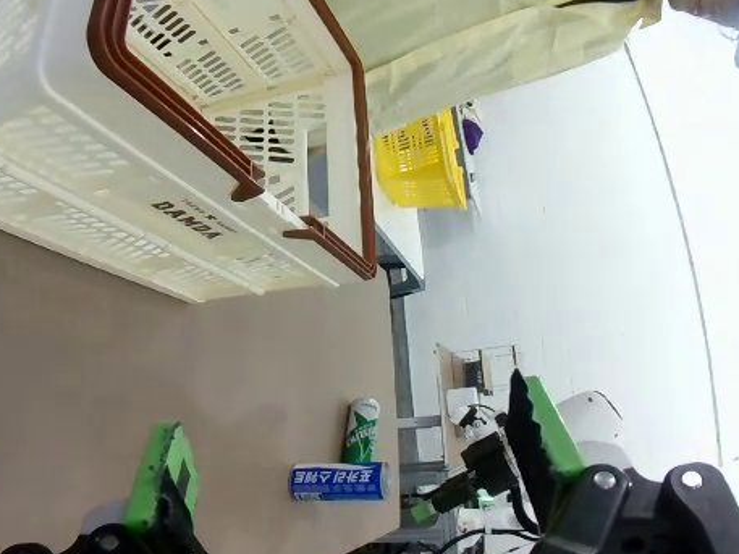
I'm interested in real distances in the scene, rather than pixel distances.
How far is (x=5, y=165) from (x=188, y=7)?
28.6cm

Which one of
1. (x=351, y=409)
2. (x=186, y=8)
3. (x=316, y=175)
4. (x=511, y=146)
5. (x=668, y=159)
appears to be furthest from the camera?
(x=511, y=146)

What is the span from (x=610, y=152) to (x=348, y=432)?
419.0 cm

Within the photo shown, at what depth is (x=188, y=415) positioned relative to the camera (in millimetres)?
573

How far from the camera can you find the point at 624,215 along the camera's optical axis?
4.297 m

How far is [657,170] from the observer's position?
4.250 metres

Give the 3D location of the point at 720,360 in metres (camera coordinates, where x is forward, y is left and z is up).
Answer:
(3.782, -2.607, -0.620)

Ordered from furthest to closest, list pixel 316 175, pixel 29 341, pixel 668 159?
pixel 668 159 > pixel 316 175 > pixel 29 341

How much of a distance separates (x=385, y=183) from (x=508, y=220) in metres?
3.322

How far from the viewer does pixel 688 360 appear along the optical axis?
3.895 meters

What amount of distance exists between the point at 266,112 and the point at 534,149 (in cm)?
439.7

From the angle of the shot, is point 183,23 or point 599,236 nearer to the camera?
point 183,23

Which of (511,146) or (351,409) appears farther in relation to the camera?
(511,146)

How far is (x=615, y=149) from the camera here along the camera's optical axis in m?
4.426

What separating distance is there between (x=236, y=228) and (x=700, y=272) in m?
4.419

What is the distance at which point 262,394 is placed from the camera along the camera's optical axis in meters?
0.733

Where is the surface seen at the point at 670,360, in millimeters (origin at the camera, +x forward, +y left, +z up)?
(3953, -2246, -623)

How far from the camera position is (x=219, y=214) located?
1.213 ft

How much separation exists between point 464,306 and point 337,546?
12.760 feet

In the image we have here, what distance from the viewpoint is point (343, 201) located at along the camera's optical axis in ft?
1.892

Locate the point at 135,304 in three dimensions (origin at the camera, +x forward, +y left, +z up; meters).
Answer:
(0.516, 0.218, -0.026)

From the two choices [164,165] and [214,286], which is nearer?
[164,165]

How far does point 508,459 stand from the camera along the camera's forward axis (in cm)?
83.1
